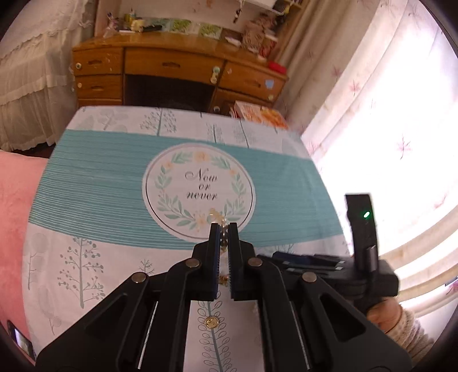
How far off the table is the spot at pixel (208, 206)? ~0.0 cm
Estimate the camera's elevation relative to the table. ~25.7 cm
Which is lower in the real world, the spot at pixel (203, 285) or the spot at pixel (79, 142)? The spot at pixel (79, 142)
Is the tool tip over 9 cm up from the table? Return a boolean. True
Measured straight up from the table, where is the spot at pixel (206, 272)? ~17.2 cm
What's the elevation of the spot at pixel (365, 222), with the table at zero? ~17.8 cm
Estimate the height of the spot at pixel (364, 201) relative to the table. ~18.4 cm
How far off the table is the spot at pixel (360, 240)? ~16.9 cm
